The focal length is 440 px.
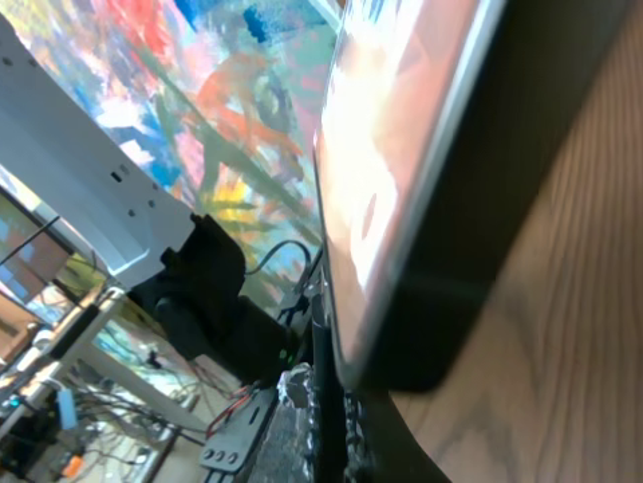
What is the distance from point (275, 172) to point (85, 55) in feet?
1.775

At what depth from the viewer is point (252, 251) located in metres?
1.398

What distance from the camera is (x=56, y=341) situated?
4.238ft

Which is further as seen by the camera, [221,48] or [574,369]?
[221,48]

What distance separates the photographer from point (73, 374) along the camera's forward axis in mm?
1278

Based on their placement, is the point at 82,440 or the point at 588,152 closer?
the point at 588,152

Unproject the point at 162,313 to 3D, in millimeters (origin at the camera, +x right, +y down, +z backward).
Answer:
(-122, 55, -333)

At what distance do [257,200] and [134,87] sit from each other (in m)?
0.414

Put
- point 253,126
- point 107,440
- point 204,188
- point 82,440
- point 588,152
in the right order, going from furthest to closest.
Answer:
point 82,440 > point 107,440 > point 204,188 > point 253,126 > point 588,152

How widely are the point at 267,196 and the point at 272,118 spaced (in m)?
0.257

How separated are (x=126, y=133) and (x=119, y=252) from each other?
102.2cm

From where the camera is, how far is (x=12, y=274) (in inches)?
79.08

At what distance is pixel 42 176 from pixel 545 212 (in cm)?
35.8

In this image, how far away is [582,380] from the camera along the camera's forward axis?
0.225 meters

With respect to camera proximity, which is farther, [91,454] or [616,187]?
[91,454]

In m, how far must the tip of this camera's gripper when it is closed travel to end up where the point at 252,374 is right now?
0.298

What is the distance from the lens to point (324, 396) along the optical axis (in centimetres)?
8.1

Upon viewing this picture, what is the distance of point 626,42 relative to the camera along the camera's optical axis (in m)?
0.413

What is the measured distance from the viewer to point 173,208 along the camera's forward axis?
0.337 m

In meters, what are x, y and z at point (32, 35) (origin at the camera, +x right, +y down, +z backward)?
(-0.717, -0.511, -1.065)

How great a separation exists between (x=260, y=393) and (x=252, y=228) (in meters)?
0.963

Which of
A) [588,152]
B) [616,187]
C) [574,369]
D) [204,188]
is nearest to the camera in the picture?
[574,369]

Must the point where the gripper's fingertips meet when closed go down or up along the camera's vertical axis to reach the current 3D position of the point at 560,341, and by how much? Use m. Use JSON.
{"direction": "down", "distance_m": 0.023}

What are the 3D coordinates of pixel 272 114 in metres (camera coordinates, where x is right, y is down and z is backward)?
(-0.108, -0.281, -0.963)

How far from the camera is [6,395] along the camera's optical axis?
1275 millimetres

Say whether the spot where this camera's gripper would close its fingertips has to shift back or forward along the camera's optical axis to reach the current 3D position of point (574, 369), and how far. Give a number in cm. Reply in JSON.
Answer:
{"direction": "forward", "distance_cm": 13.7}

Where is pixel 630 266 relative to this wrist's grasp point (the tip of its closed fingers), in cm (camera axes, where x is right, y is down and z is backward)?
(17.9, -2.0, -15.5)
